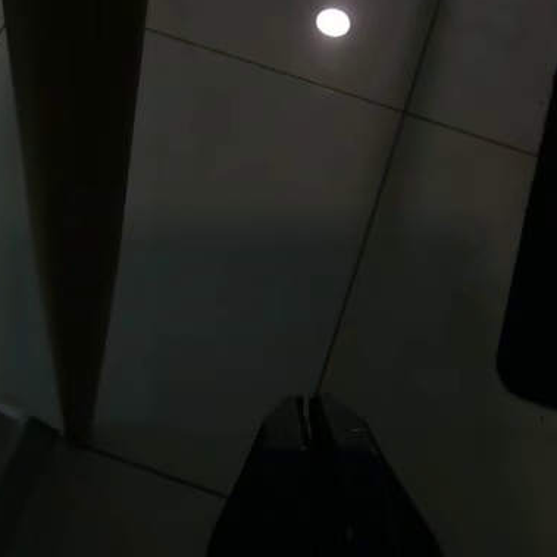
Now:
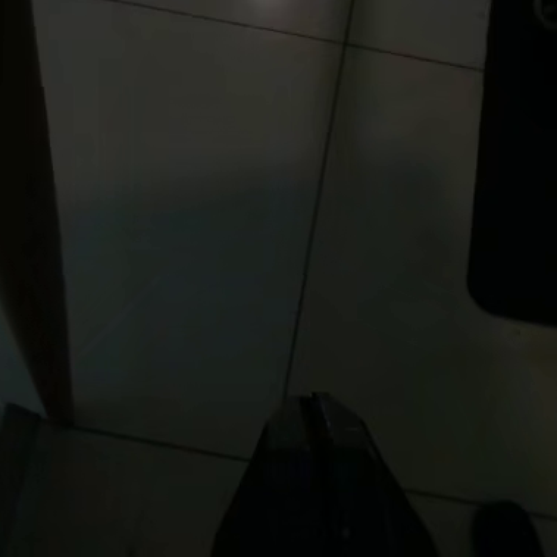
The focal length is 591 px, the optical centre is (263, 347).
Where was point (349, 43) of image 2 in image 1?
[409, 112]
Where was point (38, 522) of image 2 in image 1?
[39, 539]
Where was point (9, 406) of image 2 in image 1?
[31, 419]
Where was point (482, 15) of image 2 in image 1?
[542, 103]
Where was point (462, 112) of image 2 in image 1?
[511, 193]
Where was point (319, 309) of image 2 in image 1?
[346, 366]
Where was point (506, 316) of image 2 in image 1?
[531, 400]
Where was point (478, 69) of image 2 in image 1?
[532, 154]
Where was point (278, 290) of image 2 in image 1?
[309, 342]
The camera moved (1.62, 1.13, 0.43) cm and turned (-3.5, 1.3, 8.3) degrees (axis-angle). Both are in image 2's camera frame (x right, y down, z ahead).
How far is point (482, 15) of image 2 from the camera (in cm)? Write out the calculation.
Same point in image 1: (542, 103)
Lens distortion: too large to triangulate
Depth by eye ≈ 82.5 cm
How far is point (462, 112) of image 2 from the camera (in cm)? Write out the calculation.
Same point in image 1: (511, 193)
Lens distortion: small
Without the rotation = (511, 193) rotated by (3.5, -1.3, -8.3) degrees = (473, 122)
Parallax in x = 473 - 462 = 11 px
Pixels from centre = 473 - 263 = 210 px
Depth = (focal length * move right - pixels from centre * move ahead) / parallax = (591 * 1.62 - 210 * 0.43) / 11 = (957.42 - 90.3) / 11 = 867.12 / 11 = 78.8 cm
